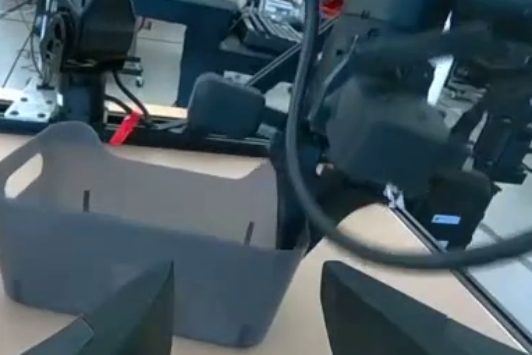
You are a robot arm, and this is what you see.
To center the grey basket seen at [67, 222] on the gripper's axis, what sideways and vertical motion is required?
The gripper should go 9.4 cm to the left and 4.8 cm down.
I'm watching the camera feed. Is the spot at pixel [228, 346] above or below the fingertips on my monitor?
In the 2D image, the spot at pixel [228, 346] is below the fingertips.
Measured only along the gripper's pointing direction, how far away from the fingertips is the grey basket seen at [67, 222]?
Approx. 14.9 cm.
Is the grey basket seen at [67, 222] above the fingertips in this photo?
Yes.
